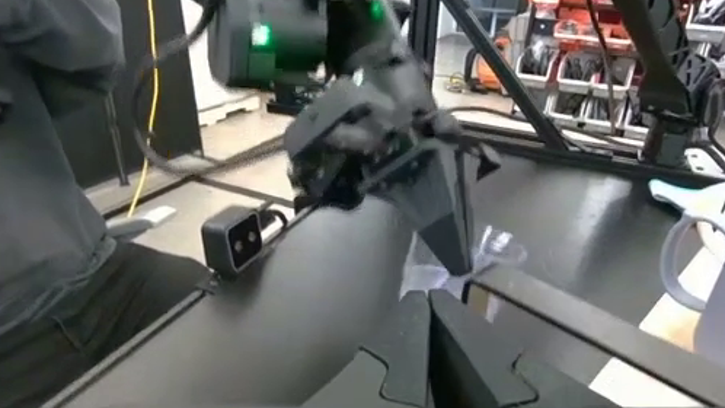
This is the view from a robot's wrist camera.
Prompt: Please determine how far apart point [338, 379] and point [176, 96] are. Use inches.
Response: 103.5 in

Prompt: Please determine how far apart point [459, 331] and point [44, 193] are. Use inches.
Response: 28.3 in

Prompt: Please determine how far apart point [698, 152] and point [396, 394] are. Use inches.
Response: 28.9 in

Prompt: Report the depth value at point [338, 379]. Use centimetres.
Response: 6.4 cm

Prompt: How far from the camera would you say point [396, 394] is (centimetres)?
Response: 5.9 cm

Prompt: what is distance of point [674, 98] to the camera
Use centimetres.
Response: 57.2 cm

